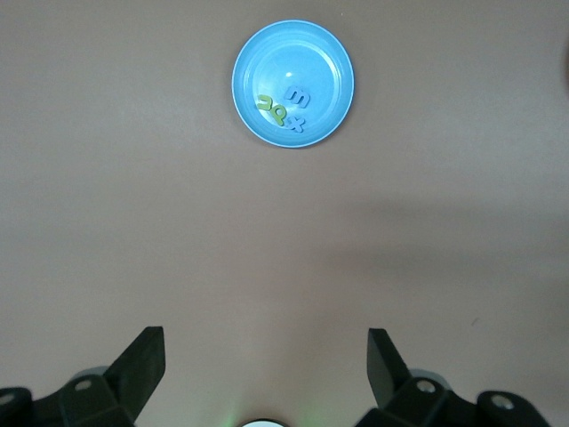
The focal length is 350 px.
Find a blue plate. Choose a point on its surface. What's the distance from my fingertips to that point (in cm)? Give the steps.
Where the fingertips would meet: pixel (265, 347), depth ≈ 16.4 cm
Blue plate: pixel (293, 71), depth ≈ 57.3 cm
Forward = object depth − fingertip depth = 57.3 − 16.4 = 40.9 cm
Right of the fingertips ≈ 2.1 cm
Down from the fingertips ≈ -30.5 cm
Total distance = √(forward² + right² + down²) = √(40.9² + 2.1² + (-30.5)²) = 51.1 cm
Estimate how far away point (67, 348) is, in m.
0.677
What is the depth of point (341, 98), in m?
0.569
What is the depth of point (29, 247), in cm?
64.3
